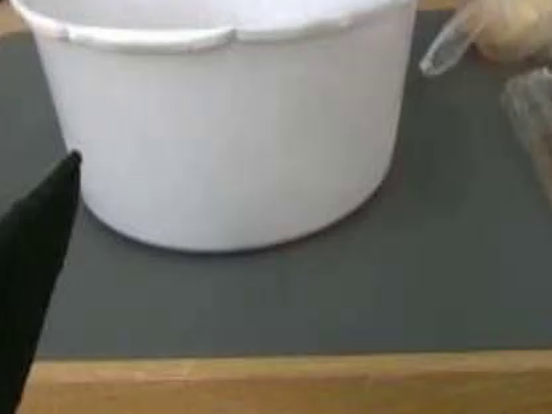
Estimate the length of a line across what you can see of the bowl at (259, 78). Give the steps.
Actual size ≈ 18.2 cm
Opposite edges: (55, 111), (409, 55)
Size in pixels = √((409 − 55)² + (111 − 55)²) = 358 px
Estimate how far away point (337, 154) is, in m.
0.32
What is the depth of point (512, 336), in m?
0.28
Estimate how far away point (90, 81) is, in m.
0.30
